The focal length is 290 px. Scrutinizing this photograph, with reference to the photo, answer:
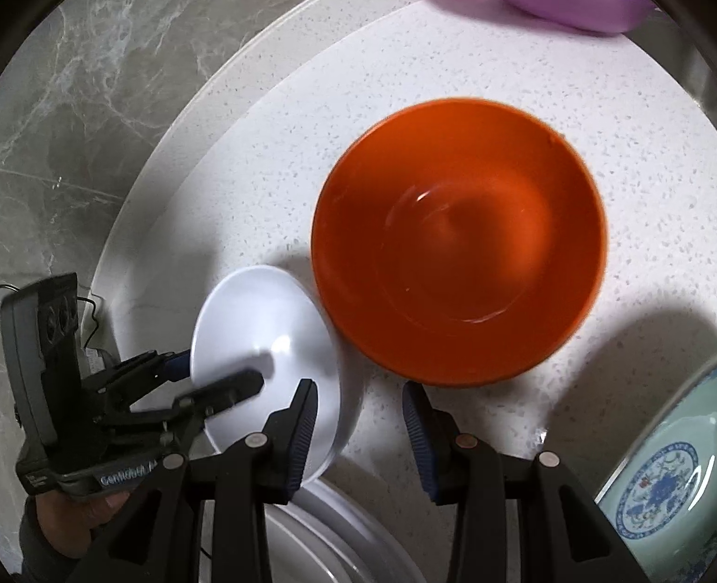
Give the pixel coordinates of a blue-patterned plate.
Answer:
(659, 480)

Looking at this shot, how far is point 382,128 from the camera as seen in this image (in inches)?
4.27

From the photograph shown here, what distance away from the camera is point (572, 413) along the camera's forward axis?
0.319ft

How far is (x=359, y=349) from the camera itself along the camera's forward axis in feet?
0.325

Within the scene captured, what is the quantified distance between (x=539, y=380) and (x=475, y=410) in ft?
0.113

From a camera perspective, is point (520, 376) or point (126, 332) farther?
point (126, 332)

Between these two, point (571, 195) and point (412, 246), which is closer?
point (571, 195)

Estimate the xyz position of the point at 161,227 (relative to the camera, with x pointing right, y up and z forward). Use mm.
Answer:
(-269, 93, 319)

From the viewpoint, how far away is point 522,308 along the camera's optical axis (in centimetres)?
11.1

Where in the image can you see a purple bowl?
(566, 8)

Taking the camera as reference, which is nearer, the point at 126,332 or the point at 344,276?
the point at 344,276

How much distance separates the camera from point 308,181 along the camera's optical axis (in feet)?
0.627

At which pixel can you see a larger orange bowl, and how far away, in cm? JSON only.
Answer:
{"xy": [458, 242], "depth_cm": 13.3}

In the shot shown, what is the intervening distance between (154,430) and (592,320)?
0.702ft

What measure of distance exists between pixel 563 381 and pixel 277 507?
169mm

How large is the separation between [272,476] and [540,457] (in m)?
0.078

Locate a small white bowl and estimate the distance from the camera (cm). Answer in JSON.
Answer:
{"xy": [262, 327], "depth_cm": 16.5}

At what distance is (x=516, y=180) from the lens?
0.112 meters

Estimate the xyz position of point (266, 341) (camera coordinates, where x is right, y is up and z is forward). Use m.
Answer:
(-0.057, -0.030, 0.169)

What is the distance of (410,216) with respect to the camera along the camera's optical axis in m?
0.140

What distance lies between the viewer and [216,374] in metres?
0.152
